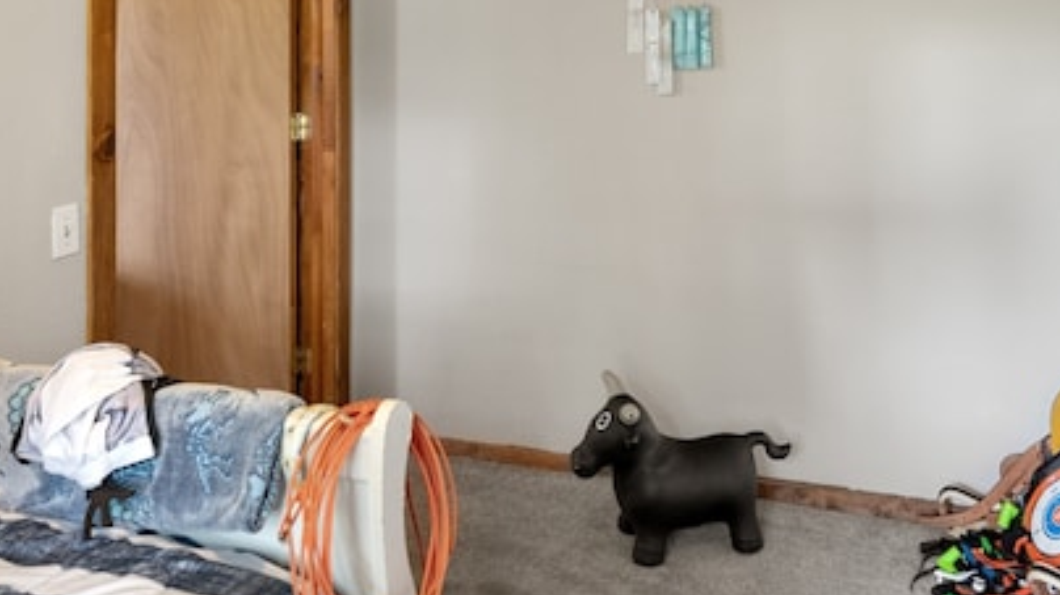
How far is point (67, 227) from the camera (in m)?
2.441
